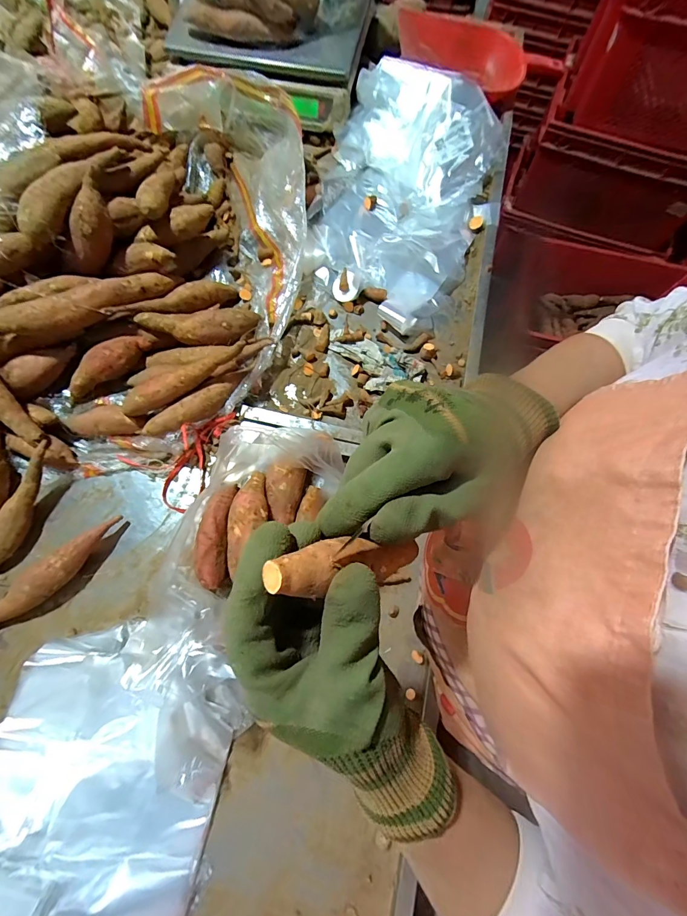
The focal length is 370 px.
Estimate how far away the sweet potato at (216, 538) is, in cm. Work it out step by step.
Endpoints: (225, 484), (211, 592)
Real size ≈ 13.9 cm
Apparent size = √((225 - 211)² + (592 - 484)²) = 109 px
Distance = focal length × real size / apparent size = 370 × 13.9 / 109 = 47.2 cm
